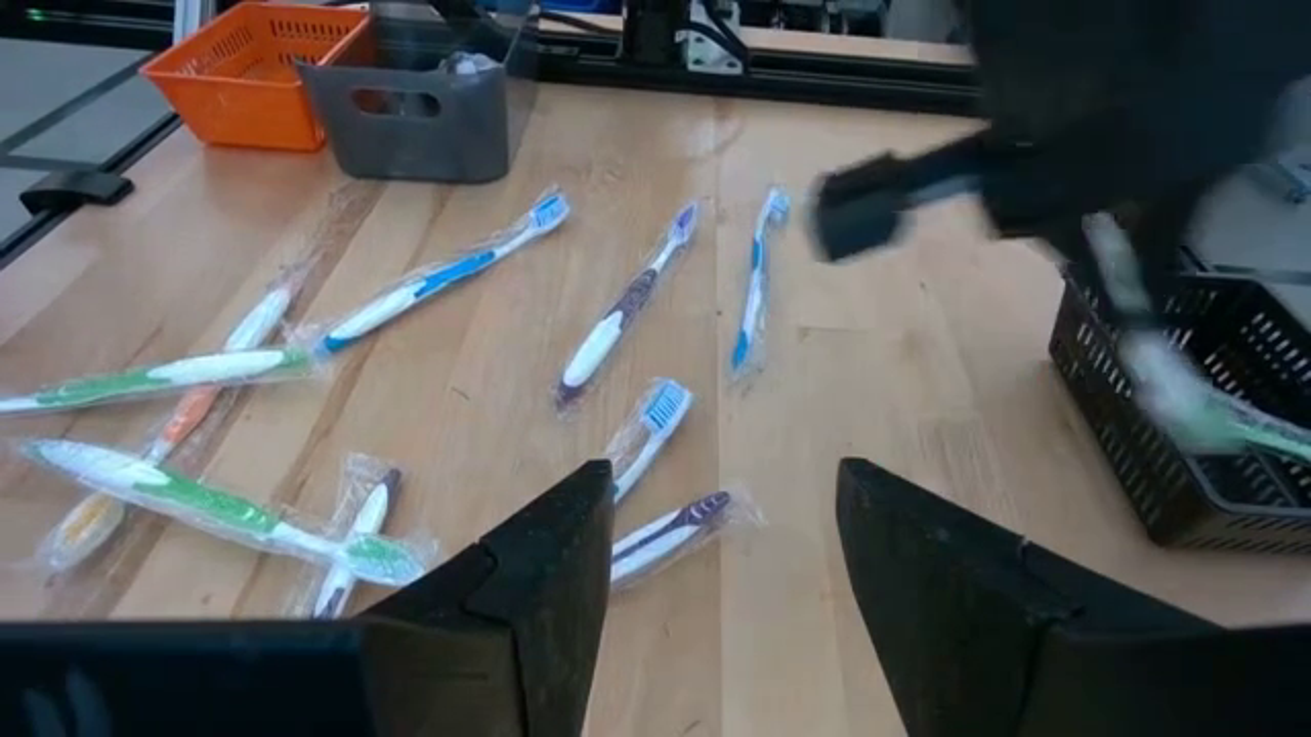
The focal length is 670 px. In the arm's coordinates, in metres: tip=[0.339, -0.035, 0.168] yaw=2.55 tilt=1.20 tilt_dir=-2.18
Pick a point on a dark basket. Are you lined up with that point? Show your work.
Dark basket: at (1221, 502)
Where the gripper would land if lowered vertically: below the picture
Gap right in the picture ~ 0.214 m
Gap up in the picture ~ 0.088 m
Picture right, in the arm's axes = (cos(yaw), sin(yaw)) = (cos(2.55), sin(2.55)) = (-0.830, 0.558)
Picture up, in the arm's axes = (-sin(yaw), cos(yaw)) = (-0.558, -0.830)
Move = gap right * picture right + gap up * picture up = 0.214 * (-0.830, 0.558) + 0.088 * (-0.558, -0.830) = (-0.227, 0.046) m
Target = tip + move = (0.339, -0.035) + (-0.227, 0.046) = (0.112, 0.011) m
Distance to move = sqrt((-0.227)**2 + 0.046**2) = 0.232 m
Lined up (within 0.02 m)? 0.232 >= 0.02, so no
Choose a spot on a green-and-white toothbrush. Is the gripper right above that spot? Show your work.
Green-and-white toothbrush: at (115, 473)
Where the gripper would land if lowered vertically: below the picture
Gap right in the picture ~ -0.226 m
Gap up in the picture ~ 0.101 m
Picture right, in the arm's axes = (cos(yaw), sin(yaw)) = (cos(2.55), sin(2.55)) = (-0.830, 0.558)
Picture up, in the arm's axes = (-sin(yaw), cos(yaw)) = (-0.558, -0.830)
Move = gap right * picture right + gap up * picture up = -0.226 * (-0.830, 0.558) + 0.101 * (-0.558, -0.830) = (0.131, -0.210) m
Target = tip + move = (0.339, -0.035) + (0.131, -0.210) = (0.470, -0.245) m
Distance to move = sqrt(0.131**2 + (-0.210)**2) = 0.248 m
Lined up (within 0.02 m)? 0.248 >= 0.02, so no
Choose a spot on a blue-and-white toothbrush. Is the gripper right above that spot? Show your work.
Blue-and-white toothbrush: at (439, 275)
Where the gripper would land if lowered vertically: below the picture
Gap right in the picture ~ -0.135 m
Gap up in the picture ~ 0.260 m
Picture right, in the arm's axes = (cos(yaw), sin(yaw)) = (cos(2.55), sin(2.55)) = (-0.830, 0.558)
Picture up, in the arm's axes = (-sin(yaw), cos(yaw)) = (-0.558, -0.830)
Move = gap right * picture right + gap up * picture up = -0.135 * (-0.830, 0.558) + 0.260 * (-0.558, -0.830) = (-0.033, -0.291) m
Target = tip + move = (0.339, -0.035) + (-0.033, -0.291) = (0.306, -0.326) m
Distance to move = sqrt((-0.033)**2 + (-0.291)**2) = 0.293 m
Lined up (within 0.02 m)? 0.293 >= 0.02, so no
